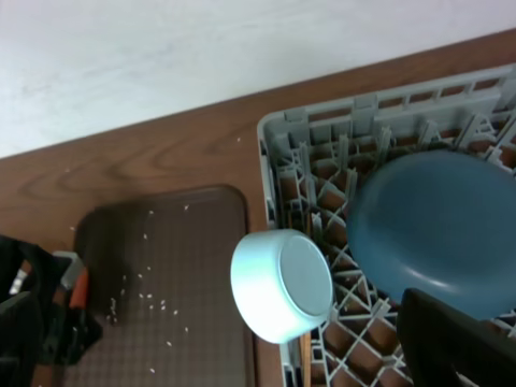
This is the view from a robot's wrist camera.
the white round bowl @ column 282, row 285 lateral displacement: 5.6 cm to the right
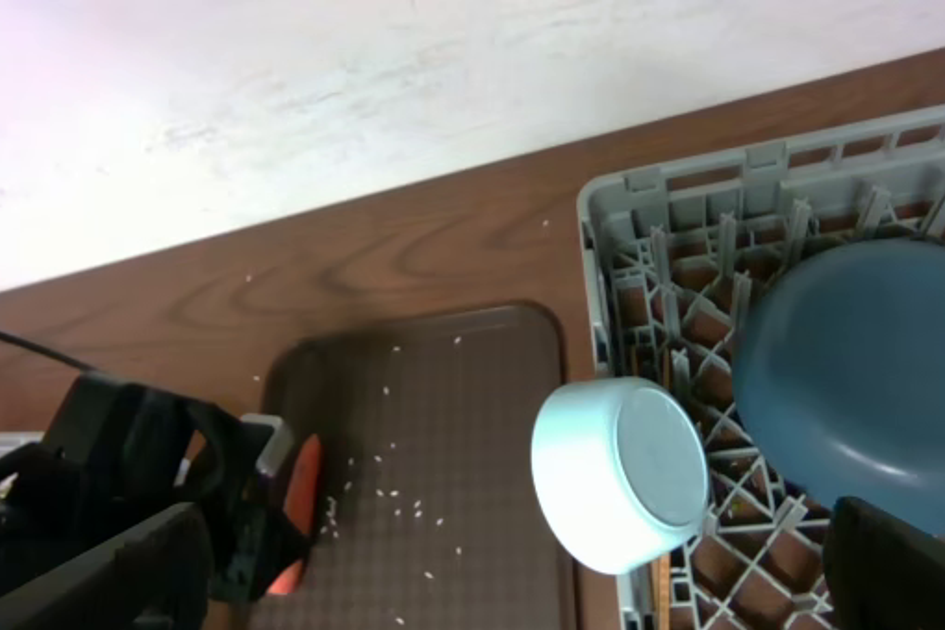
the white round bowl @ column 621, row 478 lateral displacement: 5.4 cm to the right
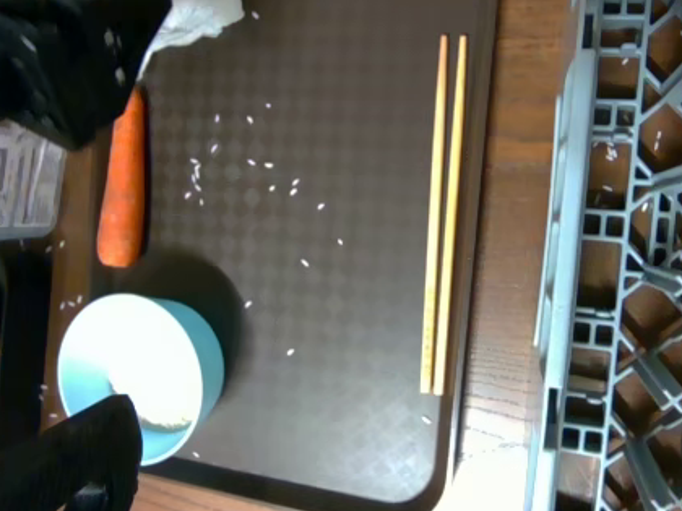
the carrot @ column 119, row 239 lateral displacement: 22.1 cm to the left
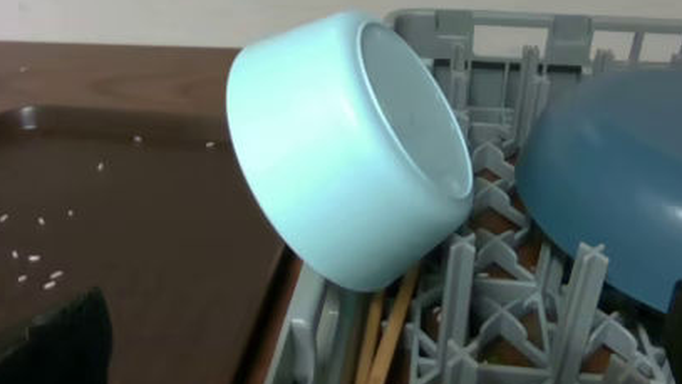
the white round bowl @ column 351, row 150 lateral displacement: 1.3 cm to the left
